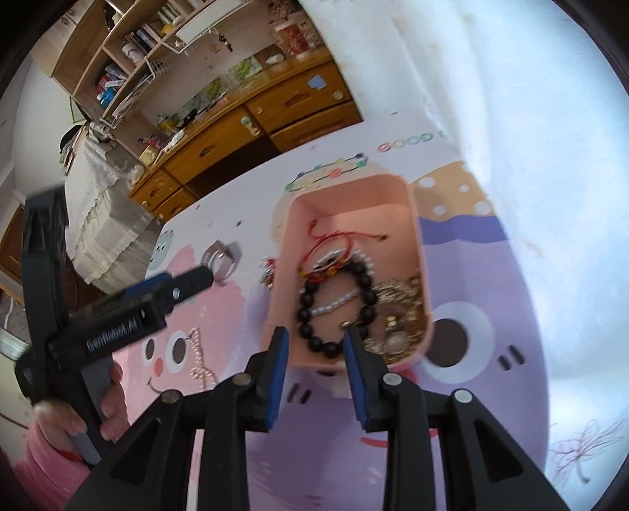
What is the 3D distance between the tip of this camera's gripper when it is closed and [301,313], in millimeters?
92

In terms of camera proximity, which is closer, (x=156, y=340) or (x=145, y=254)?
(x=156, y=340)

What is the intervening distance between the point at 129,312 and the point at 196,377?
8.59 inches

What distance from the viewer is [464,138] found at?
0.660 feet

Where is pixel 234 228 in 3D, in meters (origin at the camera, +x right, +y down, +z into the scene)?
(-0.131, -0.069, 0.371)

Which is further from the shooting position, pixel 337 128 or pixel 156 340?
pixel 337 128

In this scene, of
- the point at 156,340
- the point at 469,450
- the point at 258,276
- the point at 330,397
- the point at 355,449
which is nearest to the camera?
the point at 469,450

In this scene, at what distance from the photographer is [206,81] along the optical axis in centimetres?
91.2

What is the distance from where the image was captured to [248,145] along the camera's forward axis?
81.0 centimetres

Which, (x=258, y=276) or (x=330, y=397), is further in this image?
(x=258, y=276)

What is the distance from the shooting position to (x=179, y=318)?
1.121 ft

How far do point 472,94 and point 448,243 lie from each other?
0.463 feet

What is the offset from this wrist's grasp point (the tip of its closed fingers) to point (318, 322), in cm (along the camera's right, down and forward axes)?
(0.2, 1.3, 9.4)

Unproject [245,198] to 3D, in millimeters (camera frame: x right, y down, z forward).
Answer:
(-123, -128, 398)

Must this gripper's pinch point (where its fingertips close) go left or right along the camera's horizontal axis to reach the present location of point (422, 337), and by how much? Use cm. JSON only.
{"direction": "right", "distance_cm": 7.9}

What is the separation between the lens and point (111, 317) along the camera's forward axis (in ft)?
0.295

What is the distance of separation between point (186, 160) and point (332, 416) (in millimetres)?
1045

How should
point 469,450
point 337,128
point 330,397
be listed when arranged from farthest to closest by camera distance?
point 337,128, point 330,397, point 469,450

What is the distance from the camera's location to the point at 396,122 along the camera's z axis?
316mm

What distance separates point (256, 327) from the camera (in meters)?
0.261

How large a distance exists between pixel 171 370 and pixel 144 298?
274 mm

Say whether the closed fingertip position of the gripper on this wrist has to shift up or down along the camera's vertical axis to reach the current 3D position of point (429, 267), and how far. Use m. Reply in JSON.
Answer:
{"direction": "up", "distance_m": 0.040}

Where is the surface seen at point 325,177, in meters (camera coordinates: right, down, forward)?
(0.014, -0.131, 0.322)

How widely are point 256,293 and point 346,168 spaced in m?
0.206

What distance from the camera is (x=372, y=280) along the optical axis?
0.718 feet

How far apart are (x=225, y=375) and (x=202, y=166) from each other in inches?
36.26

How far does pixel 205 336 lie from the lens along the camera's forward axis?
0.294 meters
